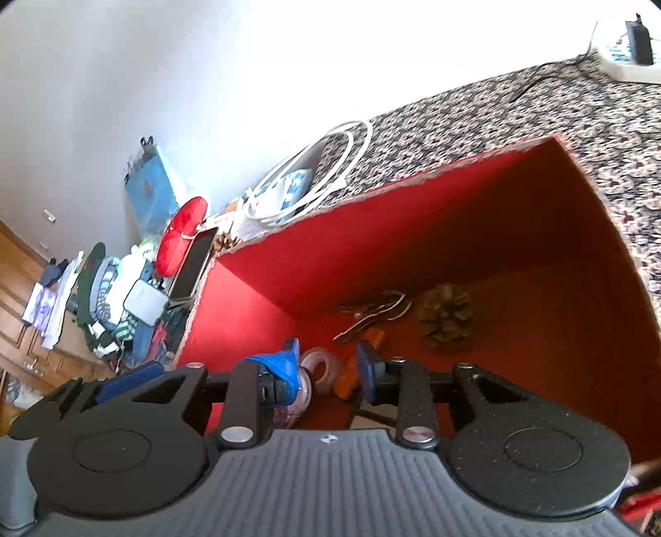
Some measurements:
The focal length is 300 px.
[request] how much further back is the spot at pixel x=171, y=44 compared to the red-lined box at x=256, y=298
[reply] 139 mm
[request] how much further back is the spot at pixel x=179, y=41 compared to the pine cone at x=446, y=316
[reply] 227 mm
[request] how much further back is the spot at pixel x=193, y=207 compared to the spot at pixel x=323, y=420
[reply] 363 mm
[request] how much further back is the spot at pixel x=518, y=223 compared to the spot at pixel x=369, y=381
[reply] 89 mm
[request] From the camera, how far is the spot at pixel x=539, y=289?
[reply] 201 mm
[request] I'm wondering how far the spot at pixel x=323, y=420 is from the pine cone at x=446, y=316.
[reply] 139 mm
